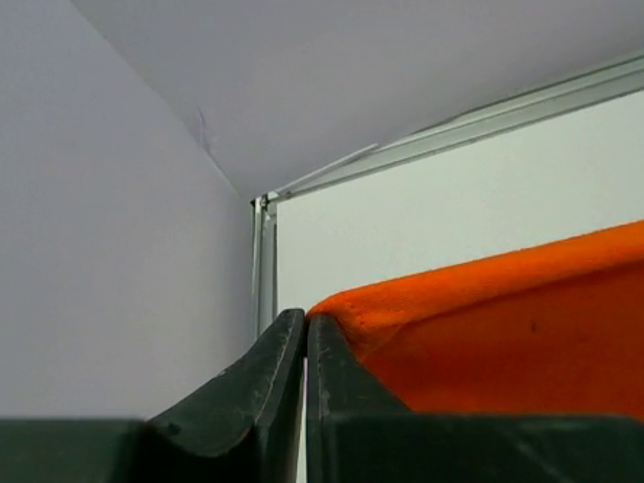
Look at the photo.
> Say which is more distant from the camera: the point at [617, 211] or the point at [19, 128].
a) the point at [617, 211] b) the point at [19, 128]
a)
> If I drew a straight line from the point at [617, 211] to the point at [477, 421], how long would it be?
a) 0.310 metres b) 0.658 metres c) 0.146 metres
b)
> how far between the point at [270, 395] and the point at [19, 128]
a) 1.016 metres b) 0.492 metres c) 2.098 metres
b)
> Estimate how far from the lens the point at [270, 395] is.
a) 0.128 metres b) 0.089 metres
b)
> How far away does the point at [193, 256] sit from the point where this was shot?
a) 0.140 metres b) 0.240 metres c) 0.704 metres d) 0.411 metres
c)
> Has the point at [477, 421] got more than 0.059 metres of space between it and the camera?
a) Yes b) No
b)
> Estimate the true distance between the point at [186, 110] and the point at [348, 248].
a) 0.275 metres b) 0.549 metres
a)
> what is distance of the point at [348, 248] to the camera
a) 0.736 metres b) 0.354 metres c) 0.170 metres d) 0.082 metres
a)
